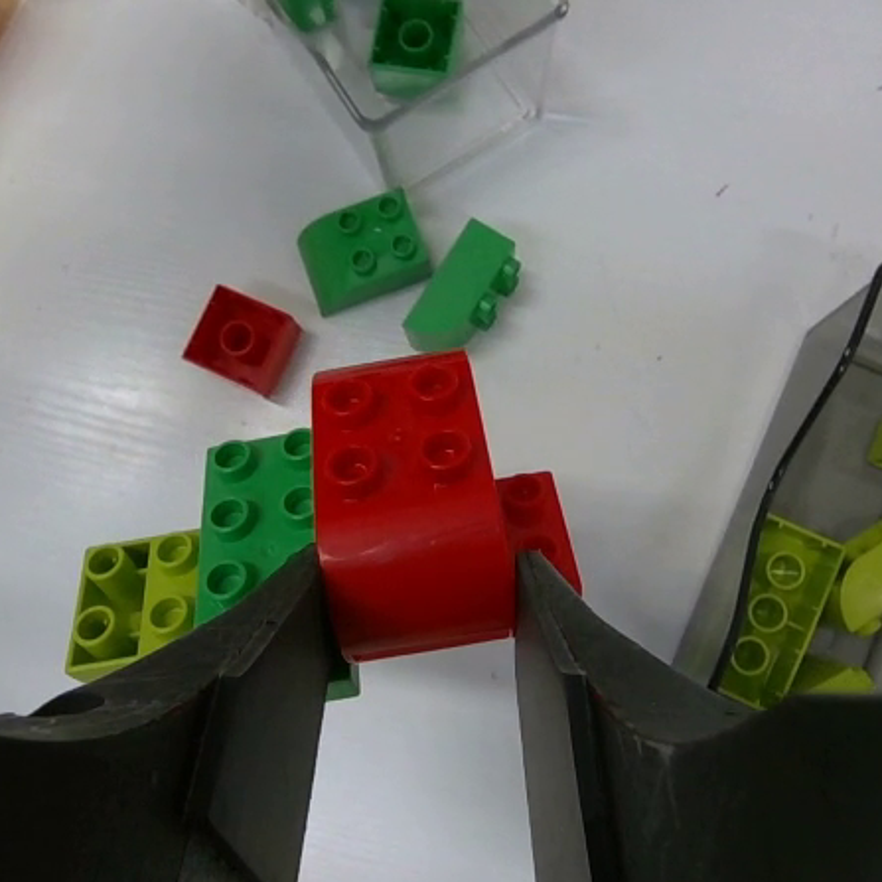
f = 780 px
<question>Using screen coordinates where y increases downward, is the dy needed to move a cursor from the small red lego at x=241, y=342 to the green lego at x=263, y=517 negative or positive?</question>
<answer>positive</answer>
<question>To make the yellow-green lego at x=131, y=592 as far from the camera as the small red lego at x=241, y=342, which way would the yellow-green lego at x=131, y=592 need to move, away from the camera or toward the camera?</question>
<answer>away from the camera</answer>
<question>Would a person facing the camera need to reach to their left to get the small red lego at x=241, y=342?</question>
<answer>no</answer>
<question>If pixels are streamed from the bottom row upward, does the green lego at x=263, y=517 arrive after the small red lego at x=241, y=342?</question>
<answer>no</answer>
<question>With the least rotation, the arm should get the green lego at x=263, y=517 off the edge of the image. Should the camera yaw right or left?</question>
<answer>right</answer>
